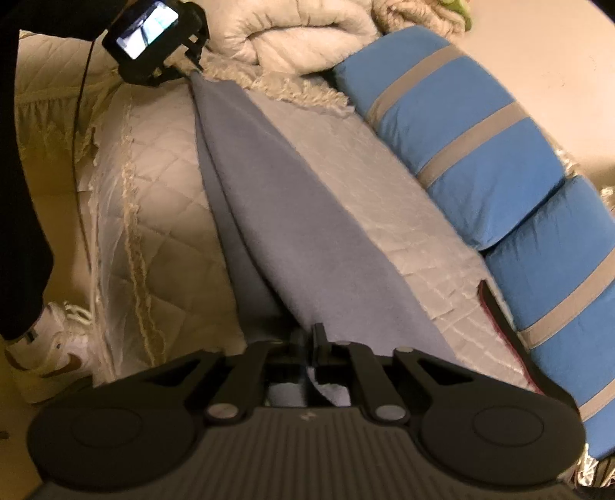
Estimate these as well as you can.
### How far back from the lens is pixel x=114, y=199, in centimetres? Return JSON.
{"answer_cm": 21.0}

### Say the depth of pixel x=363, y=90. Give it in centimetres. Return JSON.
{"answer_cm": 61.2}

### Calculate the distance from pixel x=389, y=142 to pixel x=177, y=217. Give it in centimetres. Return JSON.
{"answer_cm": 55.7}

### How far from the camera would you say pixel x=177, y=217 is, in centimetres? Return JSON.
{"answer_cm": 21.1}

